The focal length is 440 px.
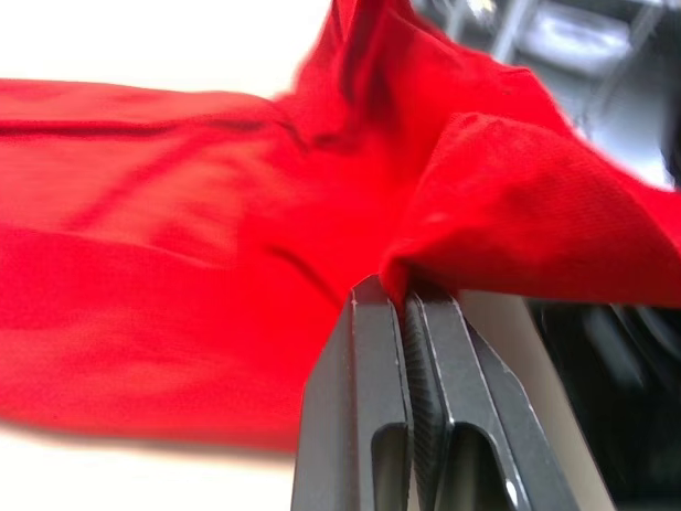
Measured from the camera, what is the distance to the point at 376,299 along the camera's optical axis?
0.07 metres

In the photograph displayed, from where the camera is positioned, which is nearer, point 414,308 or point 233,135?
point 414,308

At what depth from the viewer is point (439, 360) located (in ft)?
0.21

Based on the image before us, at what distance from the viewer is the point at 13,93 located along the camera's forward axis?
0.25 m

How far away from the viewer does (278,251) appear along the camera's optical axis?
165mm

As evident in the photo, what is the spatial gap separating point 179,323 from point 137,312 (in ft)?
0.05

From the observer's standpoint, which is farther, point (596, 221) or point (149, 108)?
point (149, 108)

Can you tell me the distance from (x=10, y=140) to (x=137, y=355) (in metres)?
0.17

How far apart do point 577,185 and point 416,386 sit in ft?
0.14

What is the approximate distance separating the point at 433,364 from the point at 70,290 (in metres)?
0.13

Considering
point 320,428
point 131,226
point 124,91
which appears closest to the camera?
point 320,428

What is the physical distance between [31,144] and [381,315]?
0.752 ft

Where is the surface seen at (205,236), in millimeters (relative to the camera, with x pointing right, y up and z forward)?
(-53, 7, 173)

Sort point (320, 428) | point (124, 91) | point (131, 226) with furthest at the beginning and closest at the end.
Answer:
point (124, 91) → point (131, 226) → point (320, 428)

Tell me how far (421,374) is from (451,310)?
0.039 ft

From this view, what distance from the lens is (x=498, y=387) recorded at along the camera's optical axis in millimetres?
62

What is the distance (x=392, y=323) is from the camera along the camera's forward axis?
6.9cm

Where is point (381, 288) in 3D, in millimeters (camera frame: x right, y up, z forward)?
(7, -6, 76)

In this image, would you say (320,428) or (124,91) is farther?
(124,91)

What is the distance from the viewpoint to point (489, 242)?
75 mm

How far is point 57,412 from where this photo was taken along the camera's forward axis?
0.12 meters

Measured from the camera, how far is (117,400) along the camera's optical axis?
0.400ft

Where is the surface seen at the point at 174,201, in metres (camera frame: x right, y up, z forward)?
(-0.073, 0.024, 0.191)
